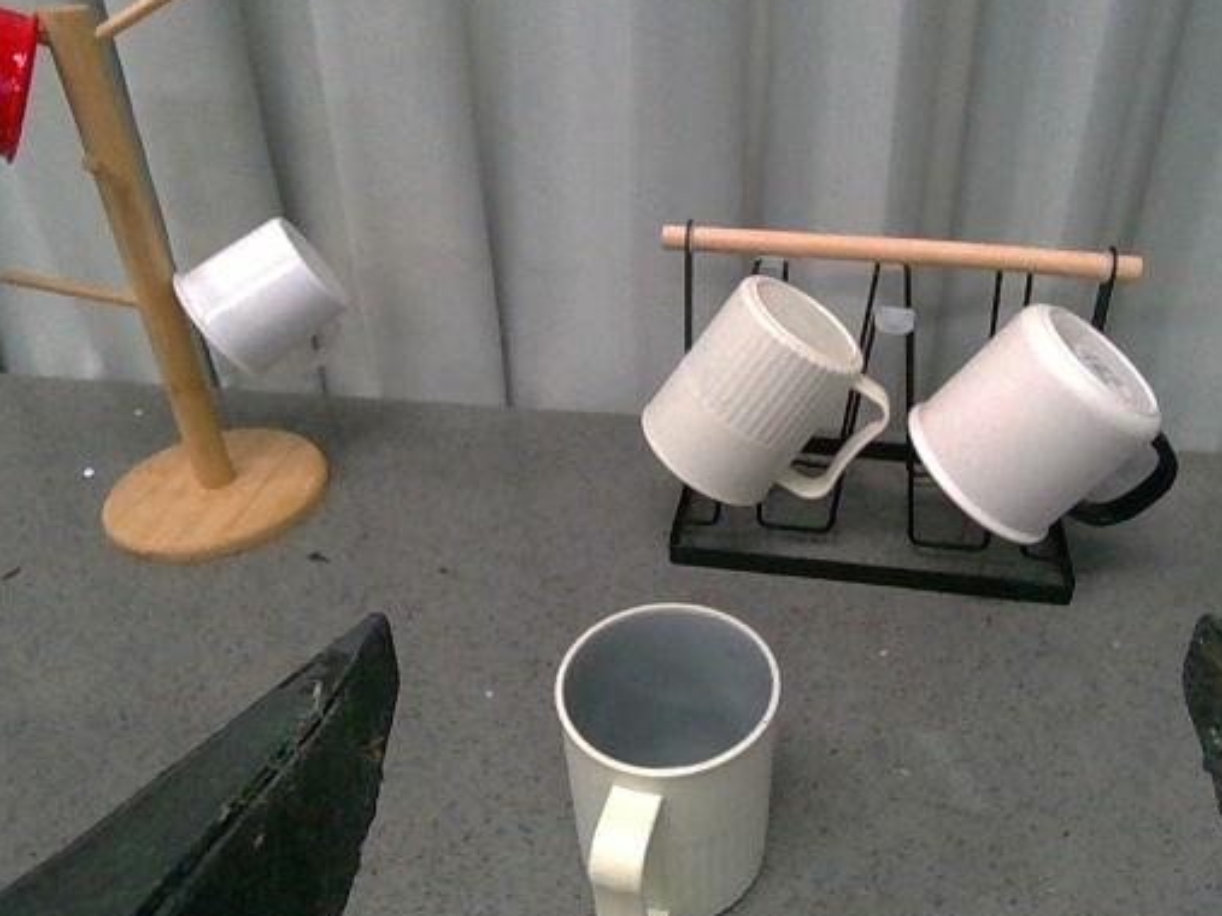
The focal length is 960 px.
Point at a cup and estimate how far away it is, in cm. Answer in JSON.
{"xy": [668, 690], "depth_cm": 38.6}
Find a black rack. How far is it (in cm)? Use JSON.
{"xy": [888, 526], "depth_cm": 57.9}
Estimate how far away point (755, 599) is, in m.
0.53
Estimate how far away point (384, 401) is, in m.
0.71
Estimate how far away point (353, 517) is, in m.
0.59
